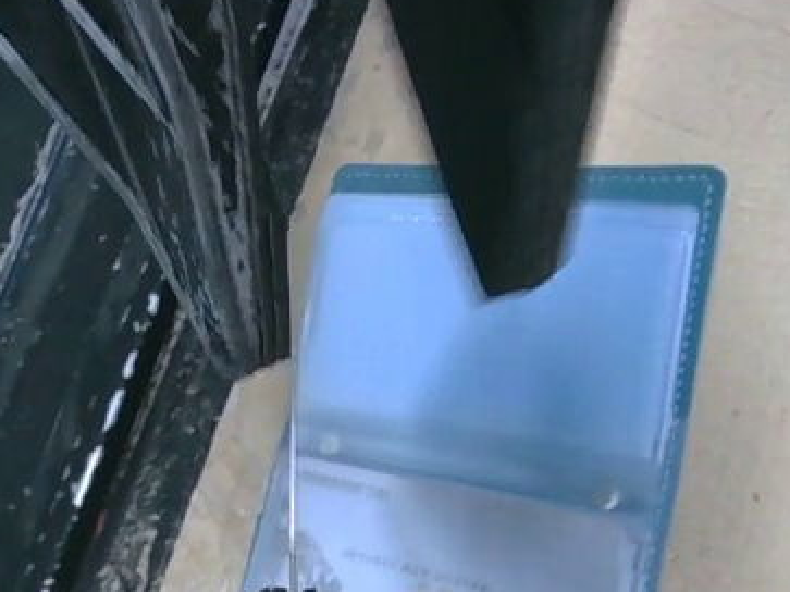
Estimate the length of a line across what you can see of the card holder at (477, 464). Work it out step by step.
Actual size: about 9.8 cm
Opposite edges: (295, 391), (677, 465)
Size in the image = sqrt((677 - 295)^2 + (465 - 391)^2) = 389 px
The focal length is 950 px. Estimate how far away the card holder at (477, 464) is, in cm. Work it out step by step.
Distance from the camera = focal length * actual size / size in the image = 950 * 9.8 / 389 = 23.9 cm
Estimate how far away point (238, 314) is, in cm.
11.6
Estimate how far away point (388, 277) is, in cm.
24.7
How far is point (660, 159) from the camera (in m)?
0.239
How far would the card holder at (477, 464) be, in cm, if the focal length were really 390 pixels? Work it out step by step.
Distance from the camera = focal length * actual size / size in the image = 390 * 9.8 / 389 = 9.8 cm
